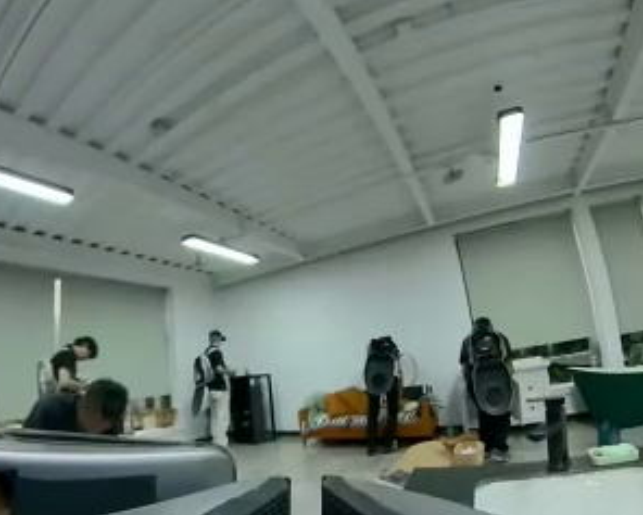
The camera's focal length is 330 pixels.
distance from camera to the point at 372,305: 441 cm
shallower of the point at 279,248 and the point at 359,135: the point at 359,135
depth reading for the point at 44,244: 322 cm
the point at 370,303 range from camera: 442 cm
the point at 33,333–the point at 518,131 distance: 515 cm
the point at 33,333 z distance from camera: 298 cm
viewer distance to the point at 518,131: 222 cm
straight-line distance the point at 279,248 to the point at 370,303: 143 cm
